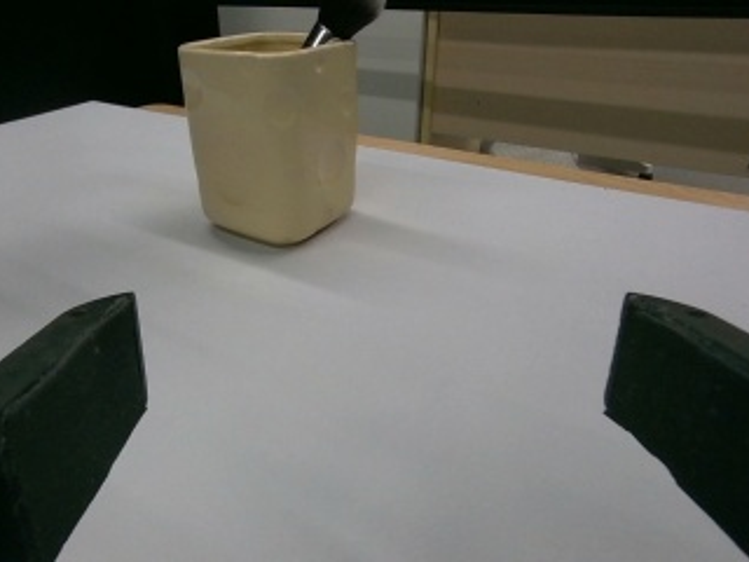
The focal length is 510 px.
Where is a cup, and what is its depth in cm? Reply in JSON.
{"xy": [272, 134], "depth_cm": 26.5}
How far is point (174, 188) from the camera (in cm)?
39.7
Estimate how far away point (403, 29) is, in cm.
140.0
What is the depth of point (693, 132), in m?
1.202
